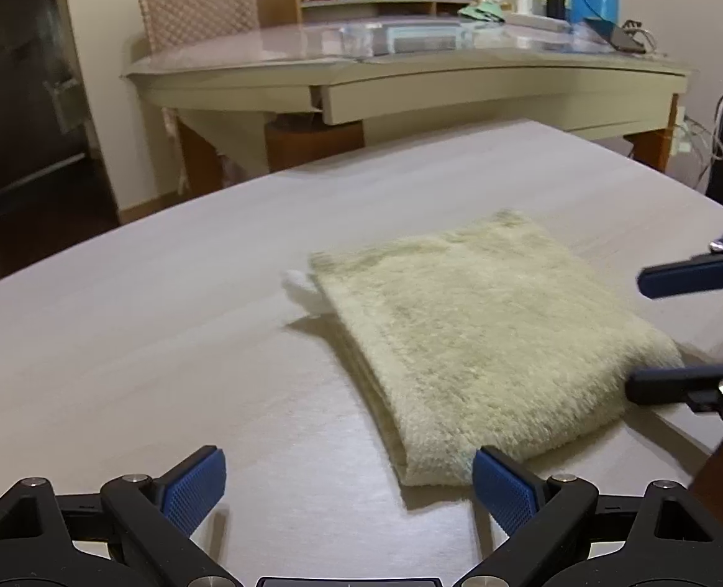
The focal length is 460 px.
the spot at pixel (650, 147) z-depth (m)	0.917
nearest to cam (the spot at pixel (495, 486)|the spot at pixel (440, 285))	spot at pixel (495, 486)
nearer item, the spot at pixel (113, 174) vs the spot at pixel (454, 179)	spot at pixel (454, 179)
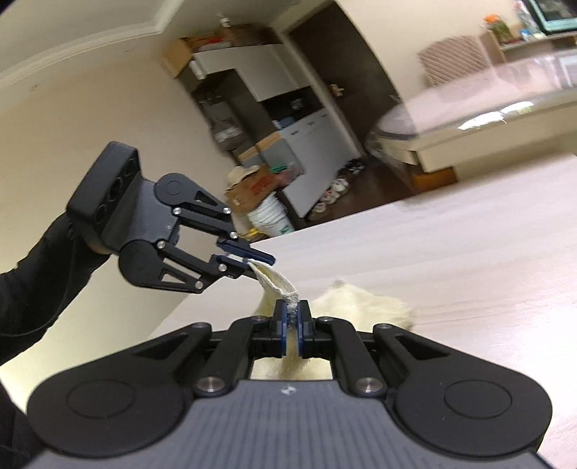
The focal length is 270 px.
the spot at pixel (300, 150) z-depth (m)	2.570
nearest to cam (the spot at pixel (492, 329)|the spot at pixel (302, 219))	spot at pixel (492, 329)
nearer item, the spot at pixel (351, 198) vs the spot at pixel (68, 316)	spot at pixel (68, 316)
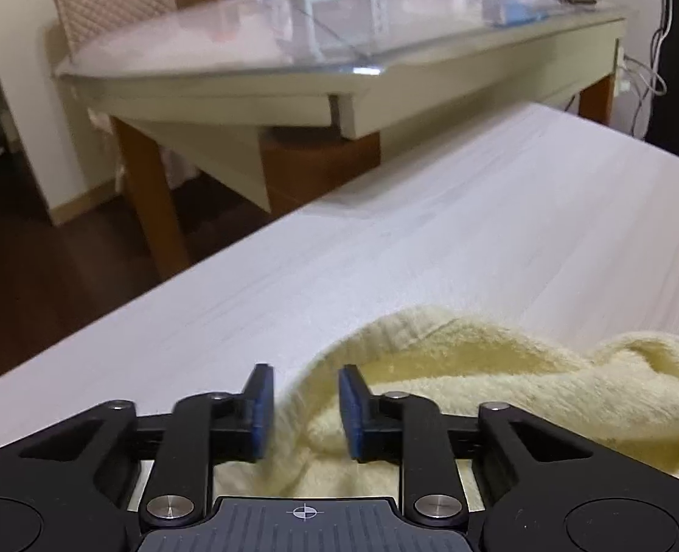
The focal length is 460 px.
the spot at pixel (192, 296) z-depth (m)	0.279
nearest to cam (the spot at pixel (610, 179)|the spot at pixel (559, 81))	spot at pixel (610, 179)
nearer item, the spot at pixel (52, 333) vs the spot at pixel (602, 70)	spot at pixel (602, 70)
